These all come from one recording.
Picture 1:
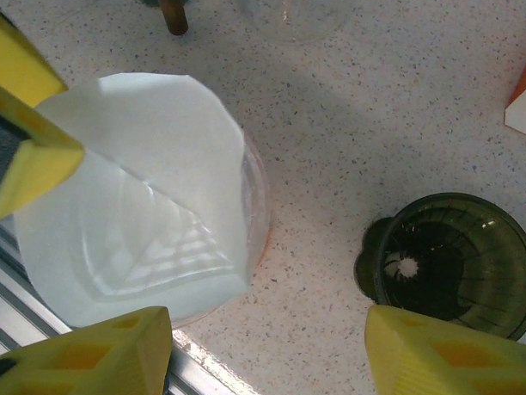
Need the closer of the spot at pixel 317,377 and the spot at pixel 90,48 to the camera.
The spot at pixel 317,377
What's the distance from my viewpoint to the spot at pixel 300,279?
Roughly 30 cm
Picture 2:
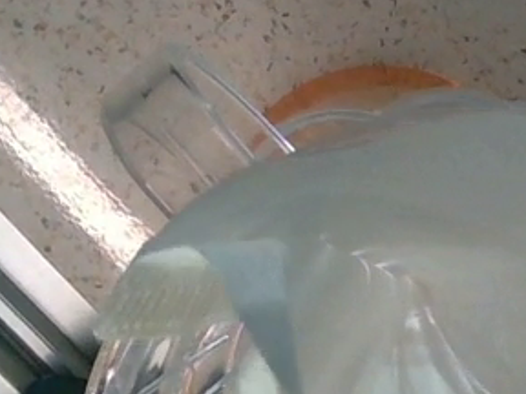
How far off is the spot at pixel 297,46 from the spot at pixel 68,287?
Roughly 12 cm
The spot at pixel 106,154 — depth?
Roughly 25 cm
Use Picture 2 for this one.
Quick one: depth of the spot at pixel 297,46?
Roughly 24 cm
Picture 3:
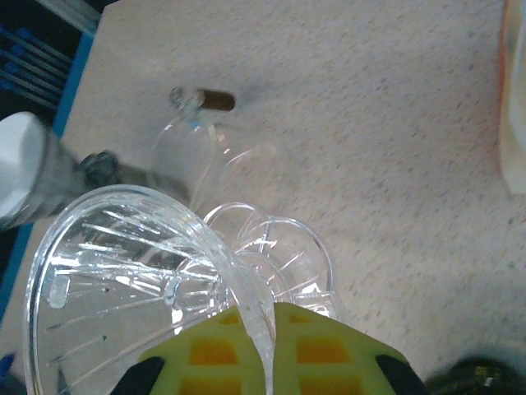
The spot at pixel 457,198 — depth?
Roughly 25 cm
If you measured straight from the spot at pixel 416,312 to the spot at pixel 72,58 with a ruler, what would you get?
Roughly 82 cm
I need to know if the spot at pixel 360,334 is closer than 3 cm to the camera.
No
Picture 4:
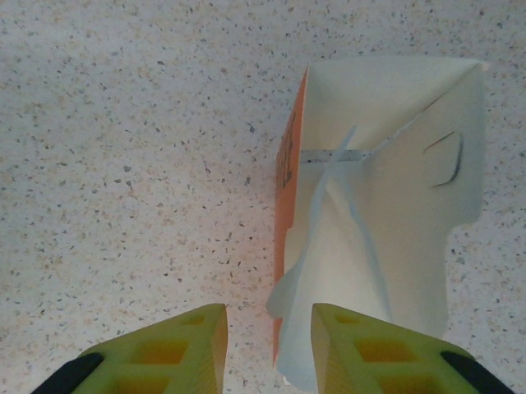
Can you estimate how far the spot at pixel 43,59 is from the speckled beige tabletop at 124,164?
Roughly 8 cm
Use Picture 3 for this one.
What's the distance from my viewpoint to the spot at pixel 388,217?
Roughly 28 cm
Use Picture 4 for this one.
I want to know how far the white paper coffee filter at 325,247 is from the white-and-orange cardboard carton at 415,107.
Roughly 9 cm
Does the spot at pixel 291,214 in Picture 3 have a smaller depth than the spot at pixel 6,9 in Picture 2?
No
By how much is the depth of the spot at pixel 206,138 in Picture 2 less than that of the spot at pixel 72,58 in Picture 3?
46 cm
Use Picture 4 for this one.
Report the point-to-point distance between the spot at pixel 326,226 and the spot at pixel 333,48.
Roughly 12 cm
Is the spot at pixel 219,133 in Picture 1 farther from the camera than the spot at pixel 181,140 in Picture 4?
No
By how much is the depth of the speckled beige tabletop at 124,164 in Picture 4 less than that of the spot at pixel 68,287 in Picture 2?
8 cm
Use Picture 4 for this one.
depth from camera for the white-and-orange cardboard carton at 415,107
Roughly 12 cm
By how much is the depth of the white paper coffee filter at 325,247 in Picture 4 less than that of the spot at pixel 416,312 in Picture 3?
6 cm
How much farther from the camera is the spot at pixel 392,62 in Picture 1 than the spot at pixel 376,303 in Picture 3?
6 cm
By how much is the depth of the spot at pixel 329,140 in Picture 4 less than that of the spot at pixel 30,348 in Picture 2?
11 cm
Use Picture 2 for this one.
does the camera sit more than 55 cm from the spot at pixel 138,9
No
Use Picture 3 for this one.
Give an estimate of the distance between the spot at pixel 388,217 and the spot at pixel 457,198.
Roughly 5 cm
